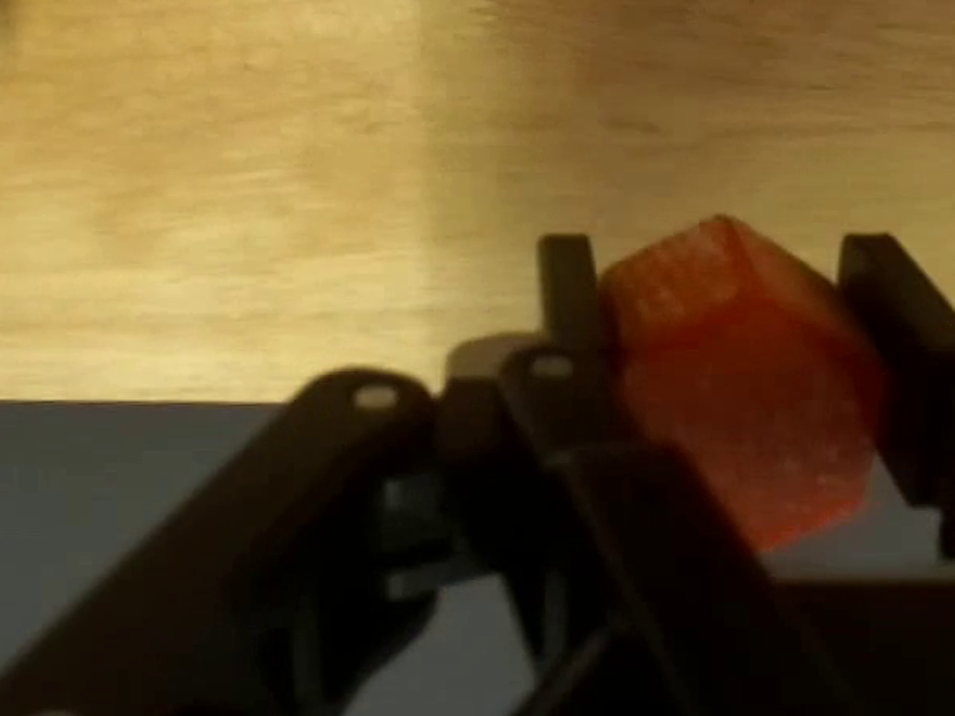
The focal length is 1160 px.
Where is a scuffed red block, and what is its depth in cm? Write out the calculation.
Location: (751, 406)
Edge pixels: (637, 252), (864, 494)
Size in the image = sqrt((864 - 637)^2 + (494 - 252)^2) = 332 px
Real size ≈ 4.3 cm
Distance = focal length * real size / size in the image = 1160 * 4.3 / 332 = 15.0 cm
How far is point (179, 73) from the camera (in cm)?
25.7
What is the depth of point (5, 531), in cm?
32.8
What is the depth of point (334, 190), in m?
0.269
